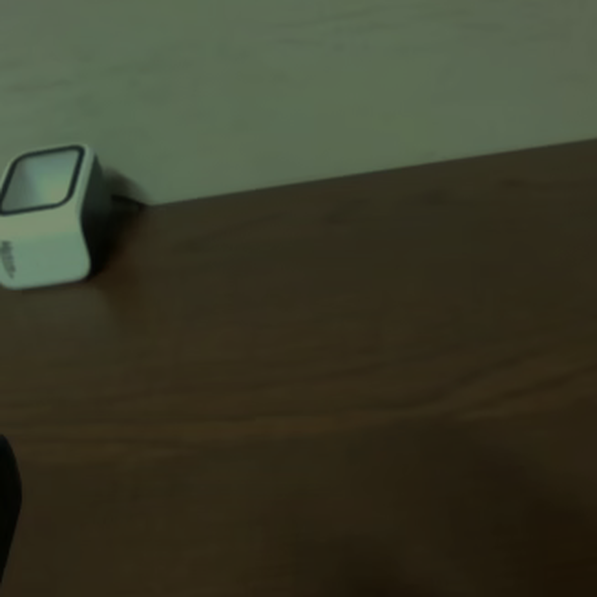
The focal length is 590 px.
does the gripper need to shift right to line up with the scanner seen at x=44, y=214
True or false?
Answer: False
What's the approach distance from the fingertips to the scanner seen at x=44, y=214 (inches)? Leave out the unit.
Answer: 15.0
